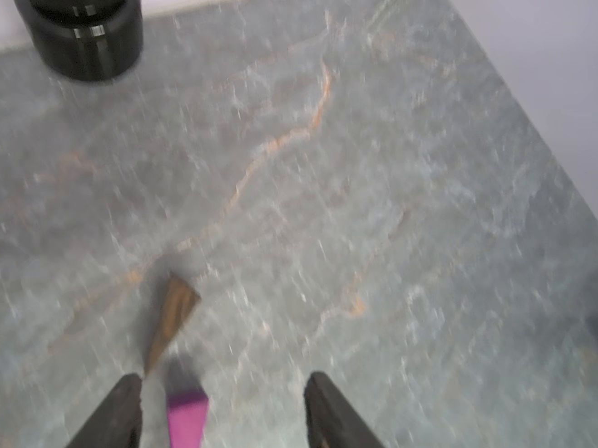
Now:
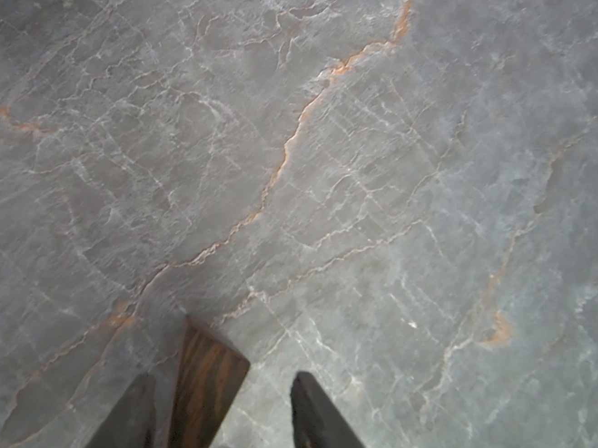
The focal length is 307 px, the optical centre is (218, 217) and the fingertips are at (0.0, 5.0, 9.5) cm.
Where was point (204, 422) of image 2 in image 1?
[175, 320]
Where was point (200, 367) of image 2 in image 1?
[175, 293]
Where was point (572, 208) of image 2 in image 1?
[413, 239]
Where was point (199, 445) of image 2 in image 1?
[171, 333]
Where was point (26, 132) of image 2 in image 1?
[88, 167]
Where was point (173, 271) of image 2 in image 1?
[164, 252]
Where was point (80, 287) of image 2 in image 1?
[112, 256]
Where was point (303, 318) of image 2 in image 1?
[238, 286]
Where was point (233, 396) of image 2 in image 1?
[190, 311]
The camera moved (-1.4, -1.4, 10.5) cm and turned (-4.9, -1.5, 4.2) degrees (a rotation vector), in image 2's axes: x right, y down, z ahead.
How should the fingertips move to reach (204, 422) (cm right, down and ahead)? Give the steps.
Same point in image 1: (175, 320)
Lens distortion: small
Corrected for the turn = (175, 320) rotated by (4.9, 1.5, -4.2) degrees = (191, 294)
Disparity in y = 294 - 422 = -128 px
Pixels from centre = 294 - 217 = 77 px
Depth = (focal length * move down - pixels from centre * move ahead) / disparity = (307 * (-1.4) - 77 * 10.5) / (-128) = (-429.8 - 808.5) / (-128) = -1238.3 / (-128) = 9.7 cm
Right of the camera: about -0.4 cm
Down from the camera: about 6.1 cm
From the fingertips = (right, down, depth) - fingertips = (-0.4, 6.1, 9.7) - (0.0, 5.0, 9.5) = (-0.4, 1.1, 0.2) cm
If I closed now, would that point be between the fingertips? maybe
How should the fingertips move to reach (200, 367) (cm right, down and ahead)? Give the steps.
Same point in image 1: (175, 293)
Lens distortion: small
Corrected for the turn = (175, 293) rotated by (4.9, 1.5, -4.2) degrees = (188, 268)
Disparity in y = 268 - 367 = -99 px
Pixels from centre = 268 - 217 = 51 px
Depth = (focal length * move down - pixels from centre * move ahead) / disparity = (307 * (-1.4) - 51 * 10.5) / (-99) = (-429.8 - 535.5) / (-99) = -965.3 / (-99) = 9.8 cm
Right of the camera: about -0.6 cm
Down from the camera: about 4.5 cm
From the fingertips = (right, down, depth) - fingertips = (-0.6, 4.5, 9.8) - (0.0, 5.0, 9.5) = (-0.6, -0.5, 0.3) cm
If I closed now, would that point be between the fingertips? yes
